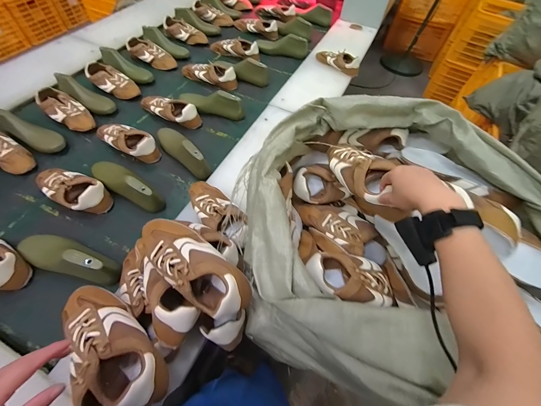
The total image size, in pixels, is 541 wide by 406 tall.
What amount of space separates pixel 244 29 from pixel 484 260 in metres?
1.659

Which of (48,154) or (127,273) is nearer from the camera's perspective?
(127,273)

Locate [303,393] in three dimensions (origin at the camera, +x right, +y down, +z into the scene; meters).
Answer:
(0.154, 0.878, 1.162)

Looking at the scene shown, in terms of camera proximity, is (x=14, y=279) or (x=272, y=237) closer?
(x=272, y=237)

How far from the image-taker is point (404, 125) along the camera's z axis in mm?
613

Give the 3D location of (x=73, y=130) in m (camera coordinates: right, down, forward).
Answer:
(-0.720, -0.264, 0.922)

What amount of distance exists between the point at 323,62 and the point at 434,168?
86.5cm

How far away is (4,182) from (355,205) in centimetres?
108.6

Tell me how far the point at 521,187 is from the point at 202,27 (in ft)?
5.246

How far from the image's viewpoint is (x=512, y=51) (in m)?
1.409

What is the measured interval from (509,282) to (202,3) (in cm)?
188.7

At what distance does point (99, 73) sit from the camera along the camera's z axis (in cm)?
104.3

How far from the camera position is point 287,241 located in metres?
0.451

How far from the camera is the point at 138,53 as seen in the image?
1.191 meters

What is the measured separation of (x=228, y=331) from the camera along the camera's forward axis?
1.651 feet

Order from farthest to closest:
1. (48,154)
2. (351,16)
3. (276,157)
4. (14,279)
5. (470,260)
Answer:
(351,16), (48,154), (14,279), (276,157), (470,260)

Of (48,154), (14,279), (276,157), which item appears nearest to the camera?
(276,157)

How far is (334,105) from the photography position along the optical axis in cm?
56.6

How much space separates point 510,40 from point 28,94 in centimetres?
243.9

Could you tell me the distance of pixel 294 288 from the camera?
43.9cm

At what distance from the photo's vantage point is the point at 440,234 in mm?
300

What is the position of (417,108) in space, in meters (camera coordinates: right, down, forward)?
(0.342, -0.220, 0.589)

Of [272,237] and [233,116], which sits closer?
[272,237]
